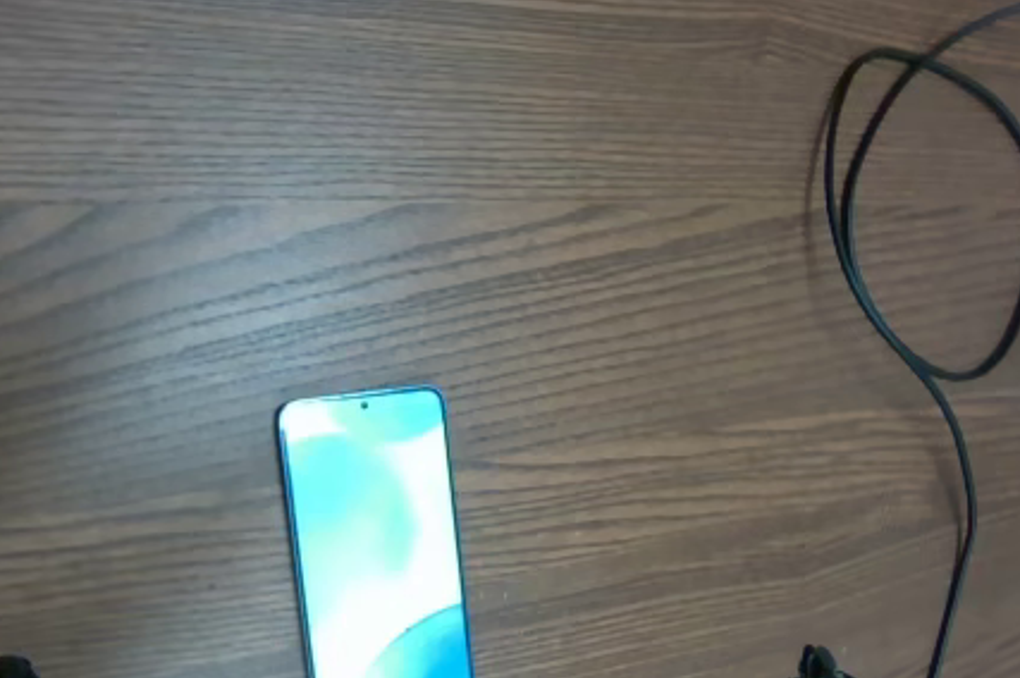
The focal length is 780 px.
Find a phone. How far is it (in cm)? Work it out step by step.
Location: (366, 438)
Opposite edges: (296, 581), (460, 561)
Apparent size = sqrt((460 - 296)**2 + (581 - 561)**2) = 165 px
Physical size ~ 7.4 cm
Depth = focal length * physical size / apparent size = 780 * 7.4 / 165 = 35.0 cm
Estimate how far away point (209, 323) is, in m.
0.322
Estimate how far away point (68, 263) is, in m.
0.302
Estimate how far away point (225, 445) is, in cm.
32.5
